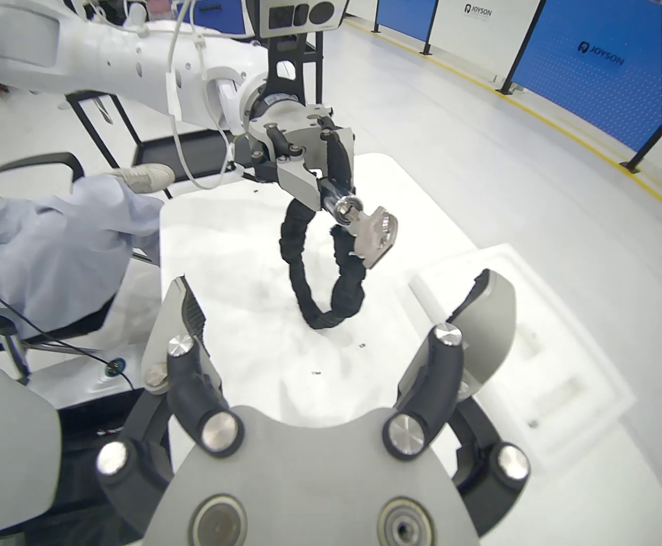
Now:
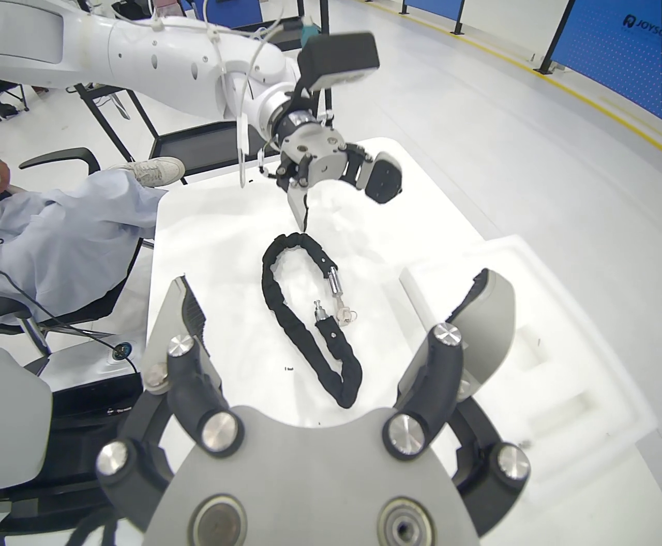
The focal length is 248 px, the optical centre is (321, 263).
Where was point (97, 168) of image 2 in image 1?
[81, 174]
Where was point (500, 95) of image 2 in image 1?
[467, 113]
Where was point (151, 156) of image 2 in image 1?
[134, 162]
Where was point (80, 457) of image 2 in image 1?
[73, 484]
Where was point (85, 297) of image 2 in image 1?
[78, 310]
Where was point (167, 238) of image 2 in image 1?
[173, 247]
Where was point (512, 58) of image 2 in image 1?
[476, 79]
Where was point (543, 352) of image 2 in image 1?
[538, 344]
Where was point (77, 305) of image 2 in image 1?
[69, 320]
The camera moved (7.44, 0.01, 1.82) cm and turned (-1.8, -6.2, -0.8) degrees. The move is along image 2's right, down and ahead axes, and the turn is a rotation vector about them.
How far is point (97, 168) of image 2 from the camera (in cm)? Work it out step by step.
Match in image 1: (81, 174)
Lens distortion: too large to triangulate
Estimated depth ≈ 72.1 cm
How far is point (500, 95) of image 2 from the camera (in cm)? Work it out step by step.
Match in image 1: (467, 113)
Lens distortion: too large to triangulate
Estimated depth ≈ 215.1 cm
